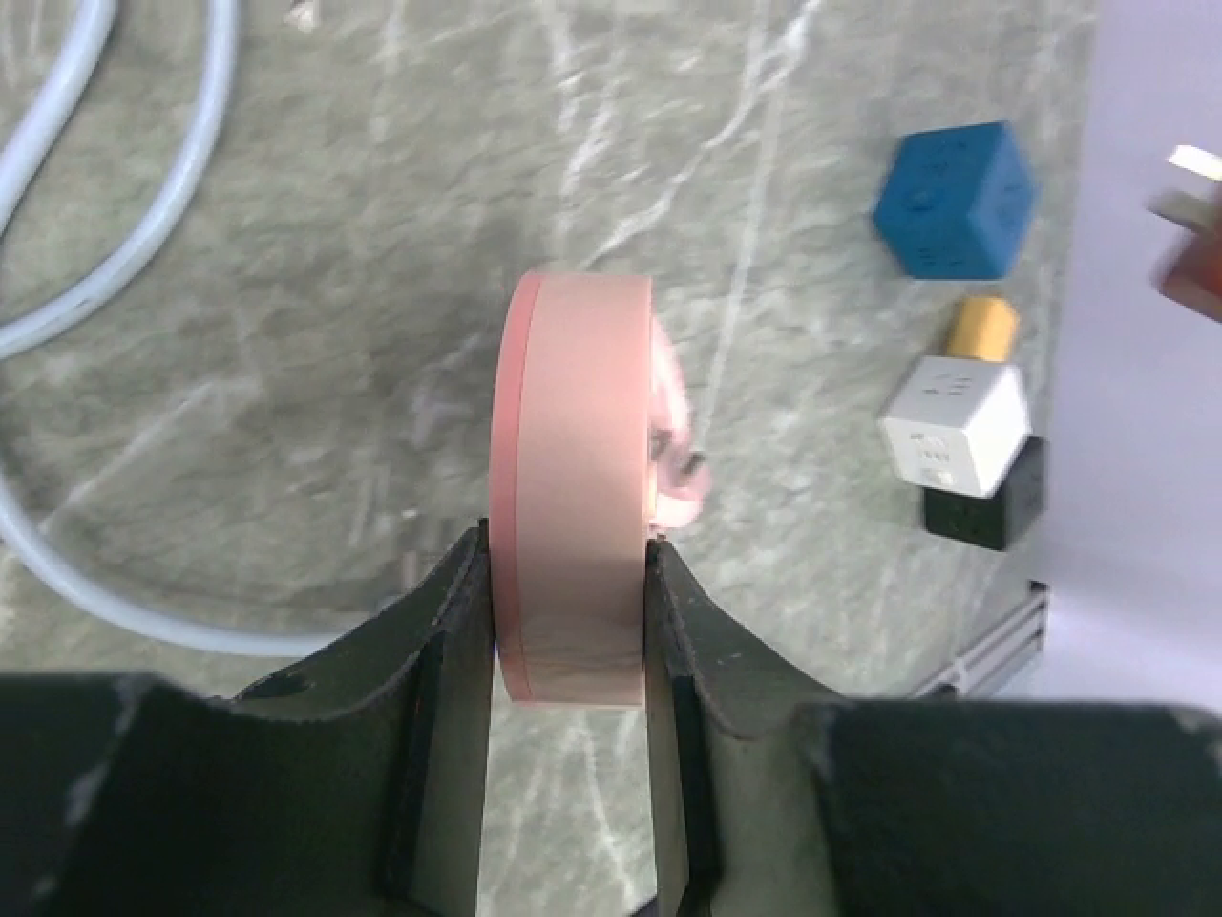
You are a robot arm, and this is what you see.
Input: what is distance of the blue cube to the camera
Output: 0.379m
Input: Can I get the width of the blue cube?
Output: 0.083m
